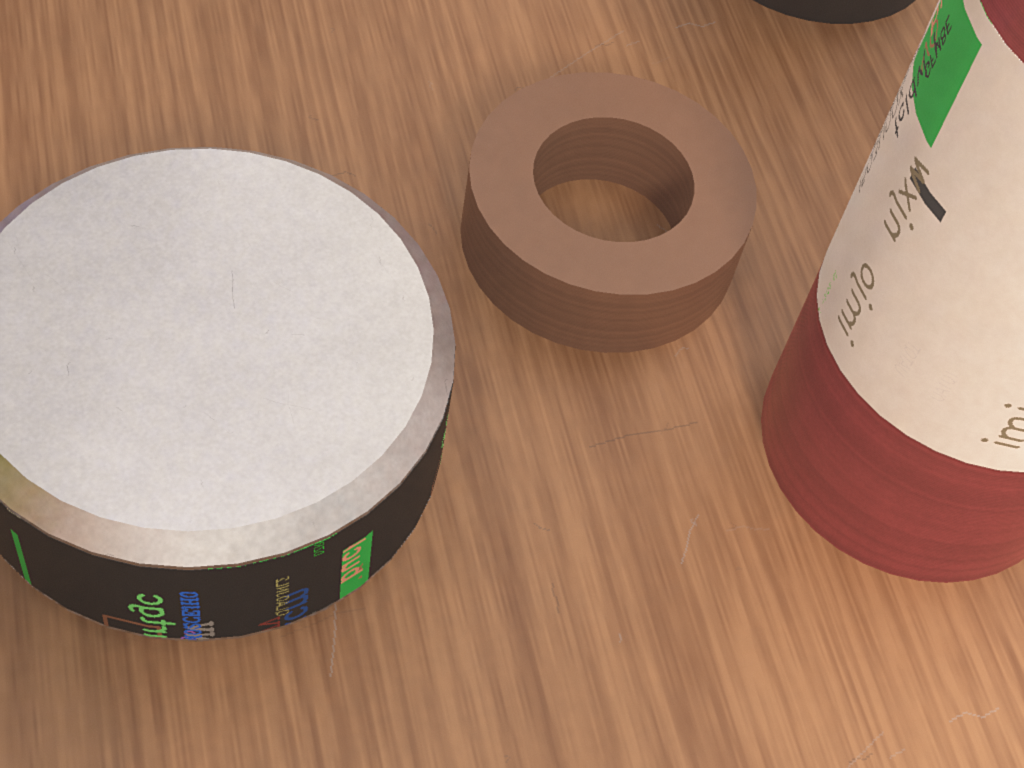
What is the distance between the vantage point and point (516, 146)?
31.9cm

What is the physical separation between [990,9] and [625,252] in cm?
10.7

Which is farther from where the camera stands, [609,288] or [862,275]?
[609,288]

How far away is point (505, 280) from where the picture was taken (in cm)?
31.2

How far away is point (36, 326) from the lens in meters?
0.26

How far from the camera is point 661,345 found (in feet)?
1.05

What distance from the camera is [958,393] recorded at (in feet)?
0.83

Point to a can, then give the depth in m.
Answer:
(214, 391), 0.261 m

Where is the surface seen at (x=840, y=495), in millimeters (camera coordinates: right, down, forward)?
(58, 20, 288)

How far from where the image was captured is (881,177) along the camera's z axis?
9.79 inches

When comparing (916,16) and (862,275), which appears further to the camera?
(916,16)

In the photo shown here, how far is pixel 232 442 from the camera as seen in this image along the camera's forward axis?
0.839ft

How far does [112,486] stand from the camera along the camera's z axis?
24.9 cm

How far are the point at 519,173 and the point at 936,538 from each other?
10.4 centimetres

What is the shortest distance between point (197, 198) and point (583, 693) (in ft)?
0.35

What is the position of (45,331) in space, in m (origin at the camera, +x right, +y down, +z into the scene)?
(-0.076, -0.009, 0.263)

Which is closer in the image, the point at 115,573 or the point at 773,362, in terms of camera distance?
the point at 115,573

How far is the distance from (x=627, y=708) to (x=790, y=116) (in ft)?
0.48
